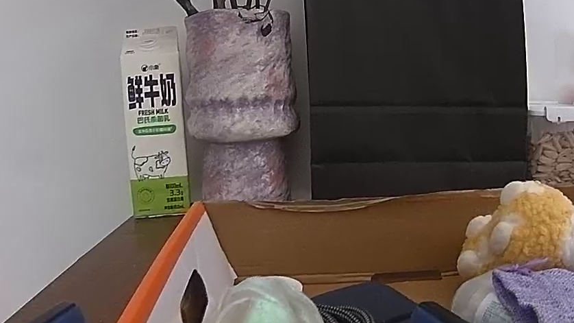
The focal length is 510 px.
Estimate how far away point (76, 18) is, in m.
0.70
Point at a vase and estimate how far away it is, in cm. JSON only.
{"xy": [238, 97], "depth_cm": 55.9}
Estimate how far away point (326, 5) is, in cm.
54.5
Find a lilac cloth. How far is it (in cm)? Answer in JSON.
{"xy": [551, 301], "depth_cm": 21.8}
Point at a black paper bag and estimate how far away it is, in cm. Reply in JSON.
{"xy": [414, 25], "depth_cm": 53.4}
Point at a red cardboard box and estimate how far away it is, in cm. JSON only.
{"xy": [402, 242], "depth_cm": 39.1}
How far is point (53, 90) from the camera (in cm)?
72.3
